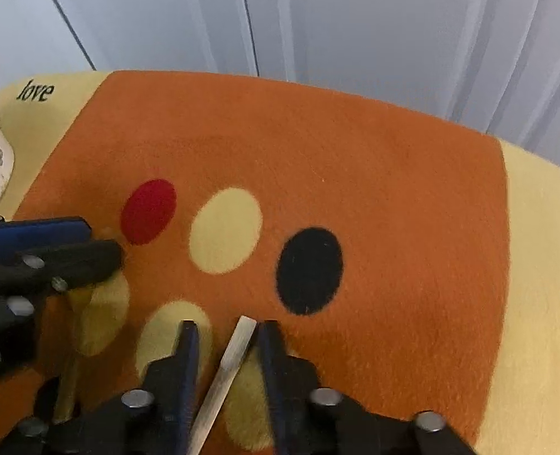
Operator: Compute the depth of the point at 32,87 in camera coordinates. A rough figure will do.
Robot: 22 cm
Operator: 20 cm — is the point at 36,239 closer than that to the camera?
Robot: yes
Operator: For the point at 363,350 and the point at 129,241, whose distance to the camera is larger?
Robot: the point at 129,241
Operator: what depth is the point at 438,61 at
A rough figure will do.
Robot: 46 cm
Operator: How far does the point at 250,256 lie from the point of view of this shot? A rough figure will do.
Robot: 14 cm
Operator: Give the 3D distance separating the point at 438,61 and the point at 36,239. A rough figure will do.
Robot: 56 cm
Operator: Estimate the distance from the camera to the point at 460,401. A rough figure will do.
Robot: 11 cm
